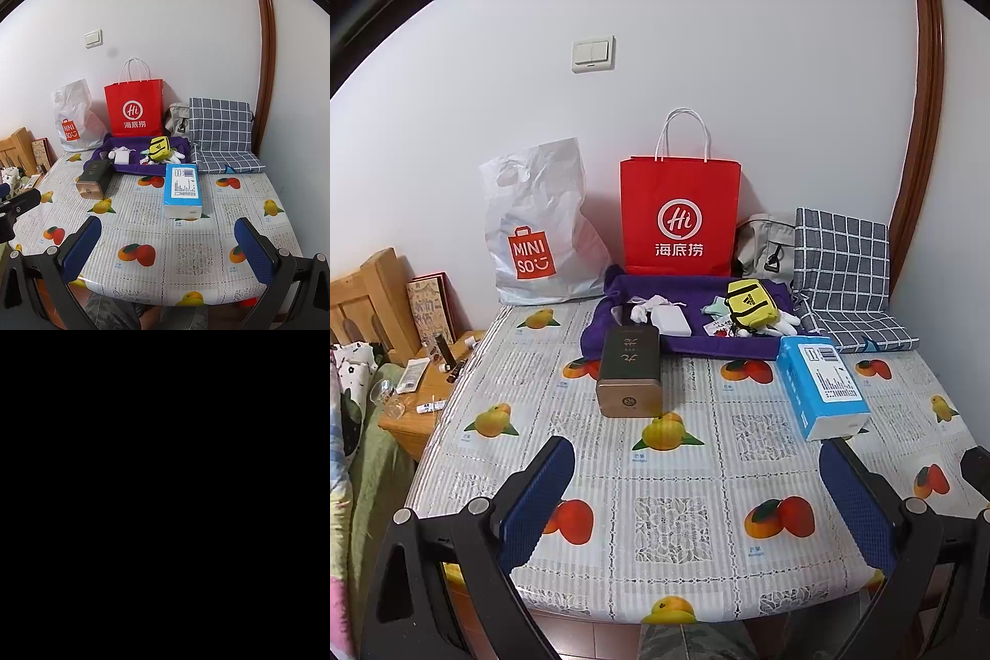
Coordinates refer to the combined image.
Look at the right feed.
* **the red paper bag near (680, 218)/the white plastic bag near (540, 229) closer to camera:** the white plastic bag
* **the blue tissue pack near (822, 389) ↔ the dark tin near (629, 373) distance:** 0.248 m
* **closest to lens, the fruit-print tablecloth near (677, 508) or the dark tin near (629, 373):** the fruit-print tablecloth
